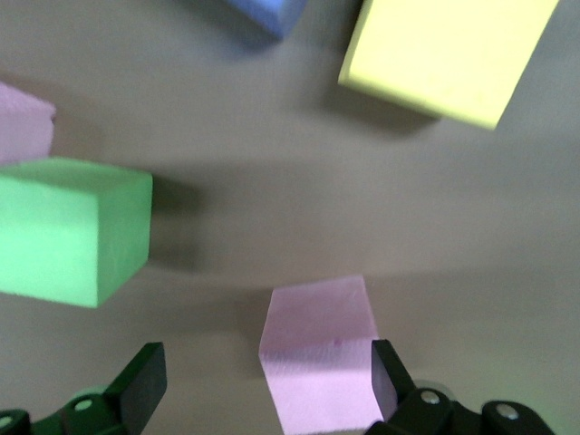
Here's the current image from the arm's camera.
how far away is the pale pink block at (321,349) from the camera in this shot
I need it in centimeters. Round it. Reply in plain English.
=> The distance from the camera to the pale pink block at (321,349) is 17 cm.
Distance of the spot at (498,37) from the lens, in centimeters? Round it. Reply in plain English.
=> Along the camera's viewing axis, the spot at (498,37) is 13 cm out.
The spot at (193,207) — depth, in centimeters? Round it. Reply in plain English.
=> The camera is separated from the spot at (193,207) by 22 cm.
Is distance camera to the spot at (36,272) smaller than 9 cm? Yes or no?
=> No
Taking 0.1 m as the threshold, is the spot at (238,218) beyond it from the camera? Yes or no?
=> Yes
